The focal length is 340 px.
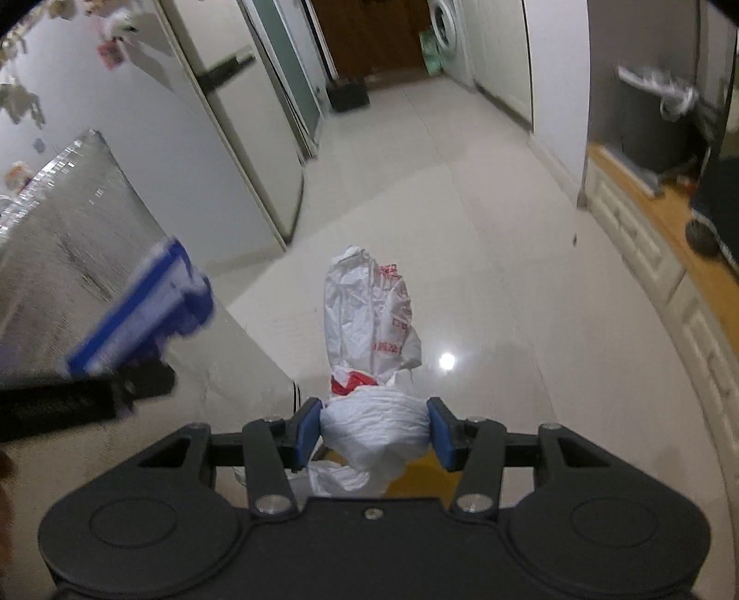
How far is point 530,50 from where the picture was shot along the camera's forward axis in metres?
0.893

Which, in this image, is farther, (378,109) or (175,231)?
(378,109)

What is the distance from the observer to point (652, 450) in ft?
1.815

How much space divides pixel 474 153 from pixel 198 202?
1.139 meters

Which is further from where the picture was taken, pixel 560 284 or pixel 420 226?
pixel 420 226

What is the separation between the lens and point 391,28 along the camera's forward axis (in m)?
2.027

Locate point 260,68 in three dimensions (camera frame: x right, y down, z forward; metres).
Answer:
(-0.488, -1.044, 1.077)

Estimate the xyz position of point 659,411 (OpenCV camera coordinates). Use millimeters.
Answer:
(668, 216, 594)

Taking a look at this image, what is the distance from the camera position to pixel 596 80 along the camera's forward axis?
638 millimetres

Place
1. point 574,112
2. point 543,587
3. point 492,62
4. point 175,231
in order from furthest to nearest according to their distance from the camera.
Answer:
point 492,62 > point 175,231 > point 574,112 > point 543,587

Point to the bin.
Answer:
(656,120)

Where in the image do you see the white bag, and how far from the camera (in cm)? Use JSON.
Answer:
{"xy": [375, 323], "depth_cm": 16.1}

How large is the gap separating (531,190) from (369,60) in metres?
2.120

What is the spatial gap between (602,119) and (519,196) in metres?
0.441

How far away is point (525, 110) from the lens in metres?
1.222

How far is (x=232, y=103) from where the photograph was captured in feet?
2.793

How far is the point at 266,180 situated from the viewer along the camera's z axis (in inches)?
42.35

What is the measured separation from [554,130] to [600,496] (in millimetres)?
1357

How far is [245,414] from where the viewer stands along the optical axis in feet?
1.926
